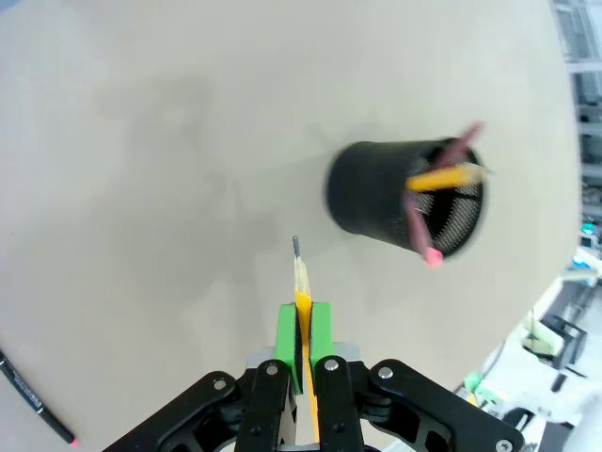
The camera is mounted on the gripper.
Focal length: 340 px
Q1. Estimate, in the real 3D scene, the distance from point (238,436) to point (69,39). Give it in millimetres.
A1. 256 millimetres.

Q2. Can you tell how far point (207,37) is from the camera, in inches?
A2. 8 inches.

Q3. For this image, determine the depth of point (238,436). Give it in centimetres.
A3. 8 centimetres.

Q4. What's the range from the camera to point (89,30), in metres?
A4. 0.18 metres.

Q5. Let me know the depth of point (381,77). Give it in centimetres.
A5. 28 centimetres.

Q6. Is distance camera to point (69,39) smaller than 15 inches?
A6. Yes.

